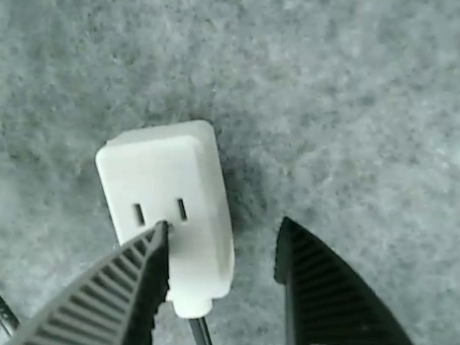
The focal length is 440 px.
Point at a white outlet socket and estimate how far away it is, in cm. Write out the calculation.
Position in the image: (166, 191)
Edge pixels: (116, 232), (229, 211)
Size in the image = √((229 - 116)² + (232 - 211)²) = 115 px
True size ≈ 3.7 cm
Depth = focal length × true size / size in the image = 440 × 3.7 / 115 = 14.2 cm
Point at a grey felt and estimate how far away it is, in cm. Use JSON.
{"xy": [376, 71], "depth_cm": 12.4}
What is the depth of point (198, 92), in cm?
13.3
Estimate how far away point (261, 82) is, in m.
0.13
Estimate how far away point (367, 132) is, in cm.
13.1
